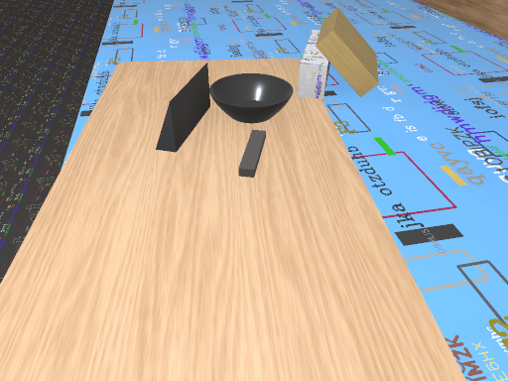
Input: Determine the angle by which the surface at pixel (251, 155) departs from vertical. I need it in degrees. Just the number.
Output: 89
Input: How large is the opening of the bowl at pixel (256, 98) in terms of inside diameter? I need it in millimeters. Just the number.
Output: 86
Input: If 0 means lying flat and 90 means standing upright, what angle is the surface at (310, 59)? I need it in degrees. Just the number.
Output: 1
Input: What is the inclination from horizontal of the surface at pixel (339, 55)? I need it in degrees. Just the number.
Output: 90
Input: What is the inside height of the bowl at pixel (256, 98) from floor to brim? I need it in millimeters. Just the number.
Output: 25
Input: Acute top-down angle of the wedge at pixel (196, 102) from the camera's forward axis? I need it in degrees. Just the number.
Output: 13
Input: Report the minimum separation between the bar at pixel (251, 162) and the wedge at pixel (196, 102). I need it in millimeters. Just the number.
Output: 63
